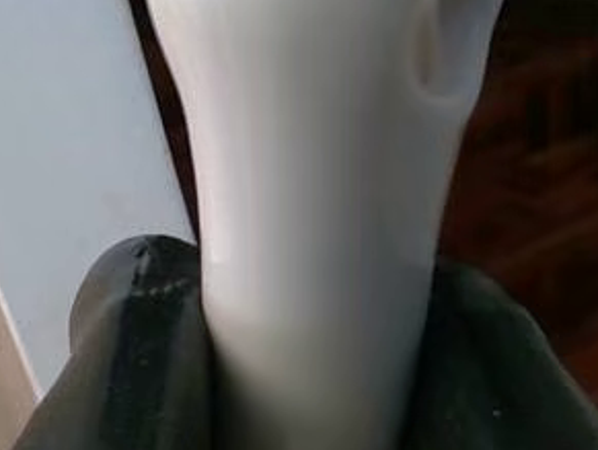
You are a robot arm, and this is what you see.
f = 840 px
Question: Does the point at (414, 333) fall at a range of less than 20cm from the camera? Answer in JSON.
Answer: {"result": true}

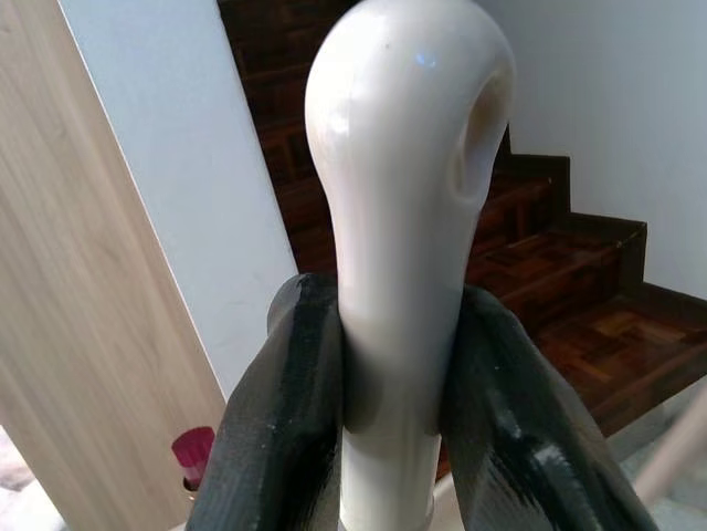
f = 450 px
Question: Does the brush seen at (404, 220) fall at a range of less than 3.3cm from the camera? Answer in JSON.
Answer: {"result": false}

